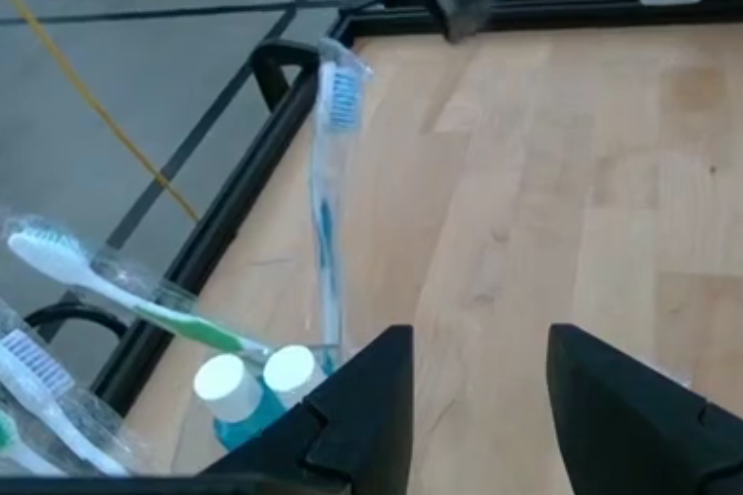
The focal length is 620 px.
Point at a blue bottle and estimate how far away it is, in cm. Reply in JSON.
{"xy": [230, 390], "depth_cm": 24.9}
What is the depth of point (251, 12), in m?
2.695
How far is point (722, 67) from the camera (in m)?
0.485
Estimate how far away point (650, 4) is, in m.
0.536
